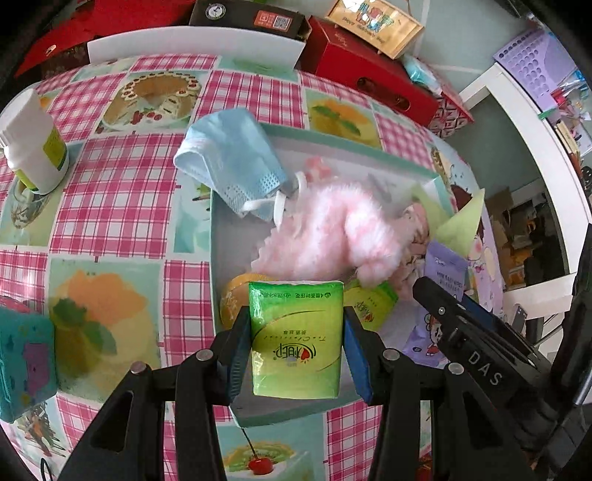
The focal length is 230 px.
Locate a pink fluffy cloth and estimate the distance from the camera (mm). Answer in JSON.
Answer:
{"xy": [333, 229], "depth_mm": 151}

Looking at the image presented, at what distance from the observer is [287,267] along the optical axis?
0.514 feet

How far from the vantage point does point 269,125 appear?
17.8cm

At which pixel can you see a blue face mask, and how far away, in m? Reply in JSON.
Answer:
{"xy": [229, 159], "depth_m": 0.144}

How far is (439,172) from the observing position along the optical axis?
332 millimetres

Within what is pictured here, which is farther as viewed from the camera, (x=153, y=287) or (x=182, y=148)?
(x=153, y=287)

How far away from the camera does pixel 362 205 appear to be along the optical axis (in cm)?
13.8

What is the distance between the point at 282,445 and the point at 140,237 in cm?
20.3

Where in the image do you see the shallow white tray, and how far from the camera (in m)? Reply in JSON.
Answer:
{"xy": [221, 229], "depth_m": 0.168}

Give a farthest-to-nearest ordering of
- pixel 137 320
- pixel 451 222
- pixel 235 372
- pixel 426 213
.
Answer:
pixel 426 213 > pixel 451 222 > pixel 137 320 > pixel 235 372

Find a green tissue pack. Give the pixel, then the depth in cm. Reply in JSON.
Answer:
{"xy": [294, 337], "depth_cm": 10.2}

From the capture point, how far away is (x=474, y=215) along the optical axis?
172 mm

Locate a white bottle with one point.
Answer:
[35,148]

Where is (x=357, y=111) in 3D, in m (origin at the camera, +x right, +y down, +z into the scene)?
(0.092, -0.212, 0.281)

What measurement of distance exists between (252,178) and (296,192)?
0.110 feet

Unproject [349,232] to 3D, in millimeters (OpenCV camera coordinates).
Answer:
(37, -15, 150)

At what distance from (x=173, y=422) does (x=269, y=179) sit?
20.1 centimetres

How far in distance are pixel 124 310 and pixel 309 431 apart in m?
0.178

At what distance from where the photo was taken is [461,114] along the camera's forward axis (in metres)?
0.444

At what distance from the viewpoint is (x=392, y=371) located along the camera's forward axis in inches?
2.60

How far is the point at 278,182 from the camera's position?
0.161 m

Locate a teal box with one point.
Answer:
(22,358)

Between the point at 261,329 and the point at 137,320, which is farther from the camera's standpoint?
the point at 137,320
